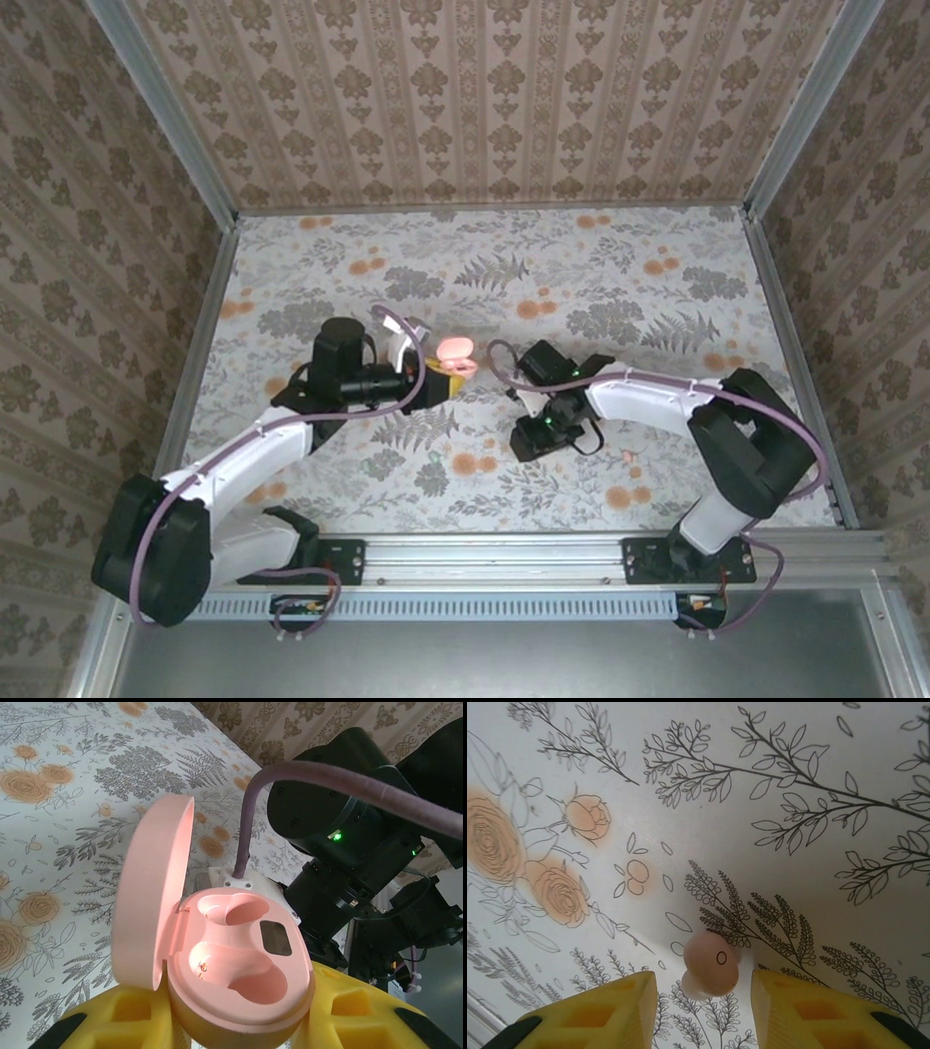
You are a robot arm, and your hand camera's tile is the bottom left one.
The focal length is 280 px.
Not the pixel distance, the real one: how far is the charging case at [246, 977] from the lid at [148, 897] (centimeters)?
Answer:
3.7 cm
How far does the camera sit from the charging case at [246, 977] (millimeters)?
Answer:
76 mm
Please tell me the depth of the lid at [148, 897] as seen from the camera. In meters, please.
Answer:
0.056 m
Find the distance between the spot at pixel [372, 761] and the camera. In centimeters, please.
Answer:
13.6 cm
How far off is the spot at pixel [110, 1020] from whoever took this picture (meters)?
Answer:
0.063 m
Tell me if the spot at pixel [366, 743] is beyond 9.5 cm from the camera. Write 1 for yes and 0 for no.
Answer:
1
